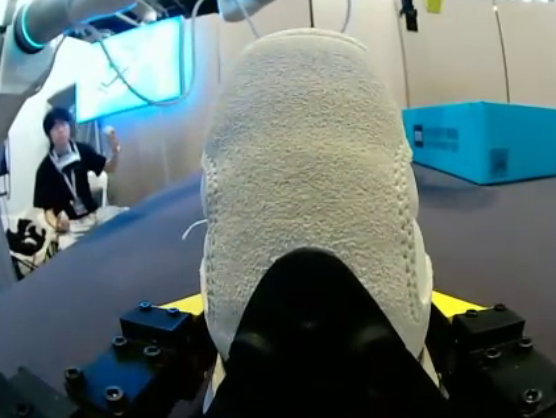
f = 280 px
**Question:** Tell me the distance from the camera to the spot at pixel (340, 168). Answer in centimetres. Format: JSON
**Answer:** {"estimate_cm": 7.7}

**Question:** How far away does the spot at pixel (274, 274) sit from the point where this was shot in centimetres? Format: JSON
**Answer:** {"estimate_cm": 7.0}

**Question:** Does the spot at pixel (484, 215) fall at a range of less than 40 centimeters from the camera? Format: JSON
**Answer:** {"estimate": true}

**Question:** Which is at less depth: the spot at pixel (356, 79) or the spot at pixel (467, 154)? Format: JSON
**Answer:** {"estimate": "spot at pixel (356, 79)"}

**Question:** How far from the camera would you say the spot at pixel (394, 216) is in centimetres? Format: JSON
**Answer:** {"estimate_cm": 7.6}

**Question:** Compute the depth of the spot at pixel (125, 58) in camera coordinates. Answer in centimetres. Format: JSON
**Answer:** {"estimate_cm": 168.2}

